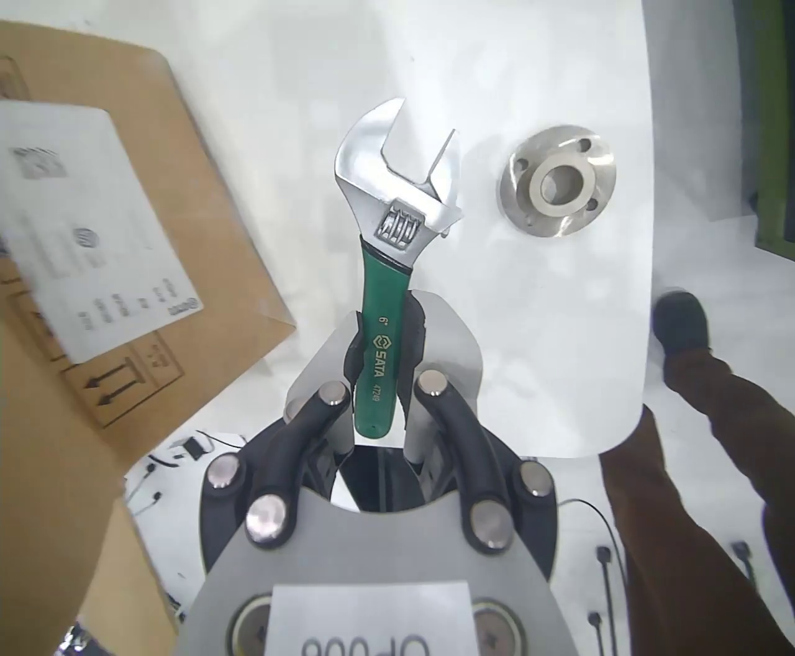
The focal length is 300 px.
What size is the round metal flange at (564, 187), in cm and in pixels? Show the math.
True size ≈ 5.6 cm
Edge pixels: (521, 144), (595, 218)
Size in the image = √((595 - 521)² + (218 - 144)²) = 105 px
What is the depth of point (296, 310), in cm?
26.1
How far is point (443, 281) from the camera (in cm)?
20.4
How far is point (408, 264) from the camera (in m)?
0.109
